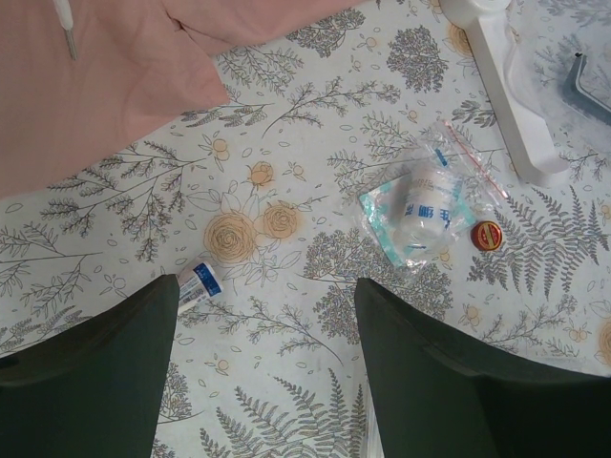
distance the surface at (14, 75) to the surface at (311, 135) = 21.1 centimeters
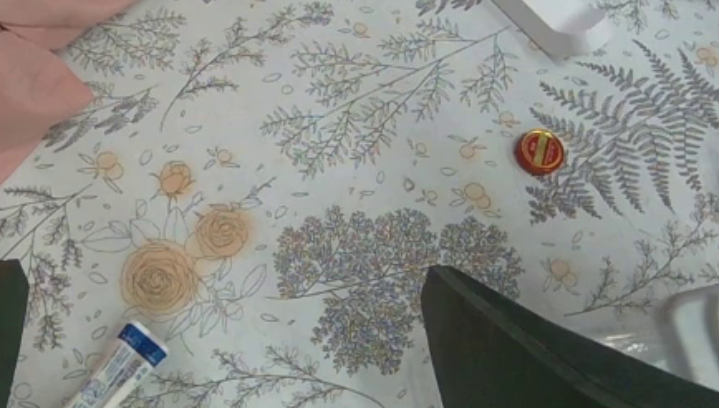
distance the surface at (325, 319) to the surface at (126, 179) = 12.8 centimeters
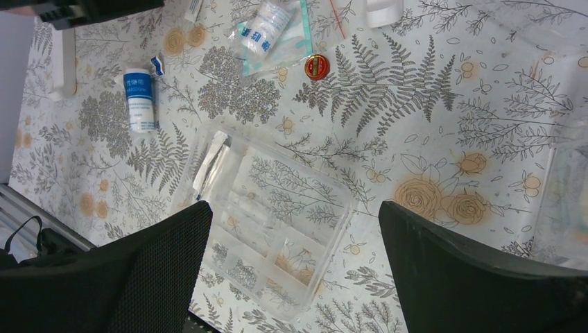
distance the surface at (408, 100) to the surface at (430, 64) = 3.7 centimeters
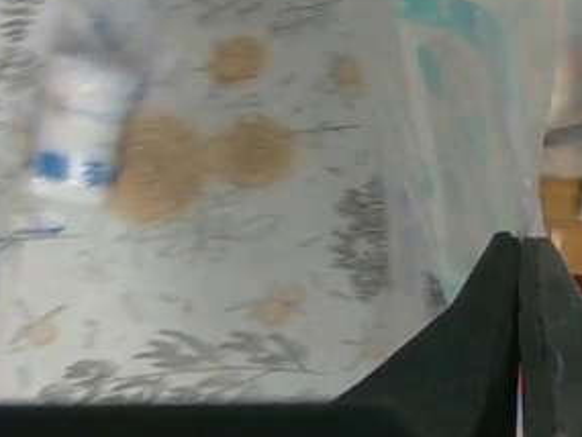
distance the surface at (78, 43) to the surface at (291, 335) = 14.7 centimeters
